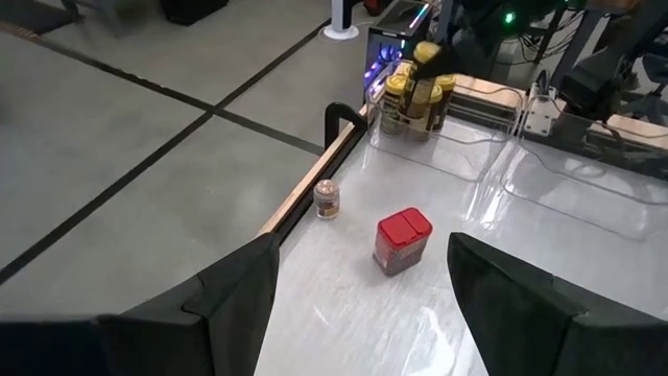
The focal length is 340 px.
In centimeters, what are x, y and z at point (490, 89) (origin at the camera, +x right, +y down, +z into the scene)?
(36.0, -23.7, 78.7)

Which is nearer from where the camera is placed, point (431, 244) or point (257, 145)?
point (431, 244)

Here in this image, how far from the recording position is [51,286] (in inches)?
54.94

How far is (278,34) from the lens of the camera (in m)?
2.93

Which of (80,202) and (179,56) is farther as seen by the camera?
(179,56)

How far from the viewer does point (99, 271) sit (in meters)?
1.44

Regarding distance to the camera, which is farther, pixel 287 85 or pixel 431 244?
pixel 287 85

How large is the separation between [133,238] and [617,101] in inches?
69.41

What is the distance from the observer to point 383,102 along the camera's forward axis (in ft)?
2.10

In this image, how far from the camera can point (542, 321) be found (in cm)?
6.5

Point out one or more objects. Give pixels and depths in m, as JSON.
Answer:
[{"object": "small jar", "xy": [327, 198], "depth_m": 0.523}, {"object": "red tin", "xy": [402, 239], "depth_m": 0.434}]

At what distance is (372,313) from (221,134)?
5.979ft

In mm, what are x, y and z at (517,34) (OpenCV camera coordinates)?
(231, -199, 428)

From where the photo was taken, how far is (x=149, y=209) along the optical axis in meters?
1.66

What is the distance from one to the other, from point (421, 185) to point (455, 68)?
0.21 m

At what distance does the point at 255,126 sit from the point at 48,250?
119.0 centimetres

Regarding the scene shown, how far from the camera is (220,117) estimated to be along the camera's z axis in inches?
84.71

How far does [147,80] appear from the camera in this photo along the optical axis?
2.44 meters
